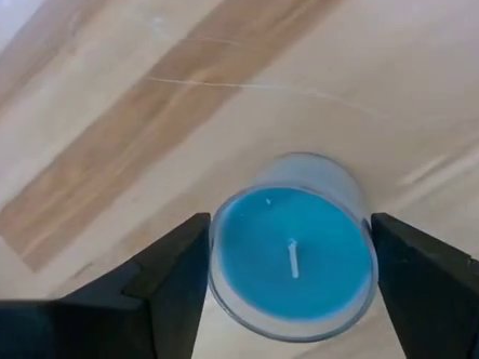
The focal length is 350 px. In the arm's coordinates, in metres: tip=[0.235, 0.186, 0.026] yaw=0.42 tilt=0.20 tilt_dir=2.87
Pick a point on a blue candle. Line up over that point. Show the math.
Blue candle: at (295, 254)
Spot straight below the gripper: (291, 228)
Offset right in the image ≈ 0.002 m
Offset up in the image ≈ -0.004 m
Image right, in the arm's axes = (cos(yaw), sin(yaw)) = (cos(0.42), sin(0.42)) = (0.913, 0.408)
Image up, in the arm's axes = (-sin(yaw), cos(yaw)) = (-0.408, 0.913)
Move = offset right × image right + offset up × image up = 0.002 × (0.913, 0.408) + (-0.004) × (-0.408, 0.913) = (0.003, -0.003) m
Target = tip + move = (0.235, 0.186) + (0.003, -0.003) = (0.238, 0.183) m
Length of the move = √(0.003² + (-0.003)²) = 0.004 m
Lined up before moving (within 0.02 m)? 0.004 < 0.02, so yes
